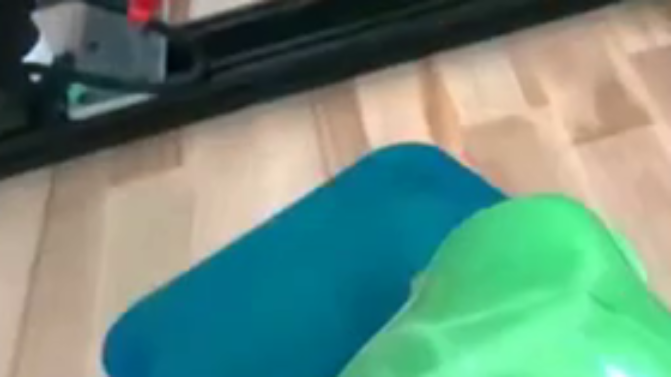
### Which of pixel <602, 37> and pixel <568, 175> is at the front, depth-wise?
Pixel <568, 175>.

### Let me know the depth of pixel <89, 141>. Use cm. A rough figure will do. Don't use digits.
Forty-seven centimetres.

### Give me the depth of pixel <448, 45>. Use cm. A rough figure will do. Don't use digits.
Forty-five centimetres.

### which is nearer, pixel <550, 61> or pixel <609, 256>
Pixel <609, 256>.

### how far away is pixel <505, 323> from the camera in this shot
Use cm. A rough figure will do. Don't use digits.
Seven centimetres.

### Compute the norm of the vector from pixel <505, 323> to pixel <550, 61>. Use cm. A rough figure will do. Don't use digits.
Thirty-seven centimetres.

